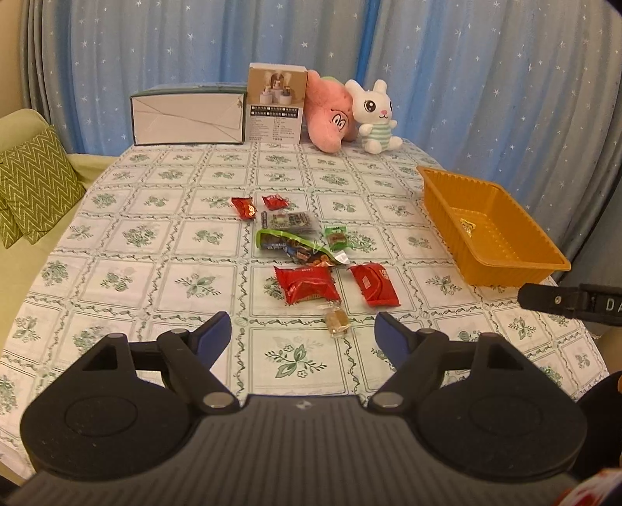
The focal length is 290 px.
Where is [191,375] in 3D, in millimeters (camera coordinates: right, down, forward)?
(-30, 35, 69)

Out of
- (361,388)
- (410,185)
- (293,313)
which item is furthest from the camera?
(410,185)

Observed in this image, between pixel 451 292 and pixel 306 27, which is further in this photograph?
pixel 306 27

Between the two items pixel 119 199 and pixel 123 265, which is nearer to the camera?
pixel 123 265

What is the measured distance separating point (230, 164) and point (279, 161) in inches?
3.93

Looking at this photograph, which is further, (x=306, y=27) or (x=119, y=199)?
(x=306, y=27)

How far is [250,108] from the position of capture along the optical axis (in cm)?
60.1

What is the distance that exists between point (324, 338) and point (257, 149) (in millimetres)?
472

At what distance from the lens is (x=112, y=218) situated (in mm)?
368

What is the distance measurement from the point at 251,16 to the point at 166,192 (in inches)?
27.68

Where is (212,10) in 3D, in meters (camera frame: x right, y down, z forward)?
(-0.296, -0.760, 0.673)

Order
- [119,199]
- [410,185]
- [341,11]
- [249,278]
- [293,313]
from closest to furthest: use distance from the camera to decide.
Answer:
[293,313]
[249,278]
[119,199]
[410,185]
[341,11]

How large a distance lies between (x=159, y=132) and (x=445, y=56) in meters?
0.880

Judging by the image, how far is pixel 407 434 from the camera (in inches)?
1.88

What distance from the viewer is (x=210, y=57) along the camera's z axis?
0.785 m

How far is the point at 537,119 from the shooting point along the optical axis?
0.747 meters

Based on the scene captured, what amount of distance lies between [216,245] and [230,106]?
0.375m

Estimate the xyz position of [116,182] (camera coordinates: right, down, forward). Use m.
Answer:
(-0.341, -0.116, 0.441)

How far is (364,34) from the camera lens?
26.37 inches

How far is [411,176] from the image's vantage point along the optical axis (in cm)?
60.2

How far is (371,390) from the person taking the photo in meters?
0.230

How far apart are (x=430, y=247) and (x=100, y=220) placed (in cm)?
50.0

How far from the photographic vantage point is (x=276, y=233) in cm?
33.1
